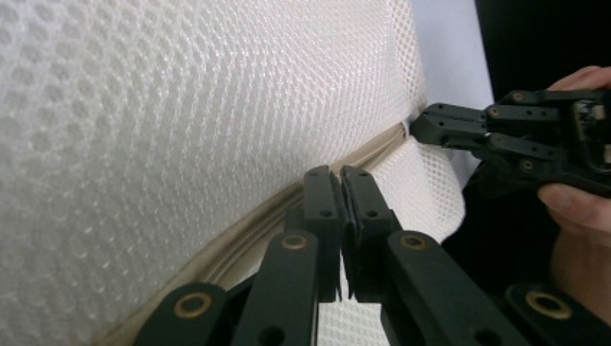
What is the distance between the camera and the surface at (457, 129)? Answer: 19 cm.
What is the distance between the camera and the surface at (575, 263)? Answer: 27 cm.
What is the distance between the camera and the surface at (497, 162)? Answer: 19 cm.
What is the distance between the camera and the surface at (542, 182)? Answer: 19 cm.
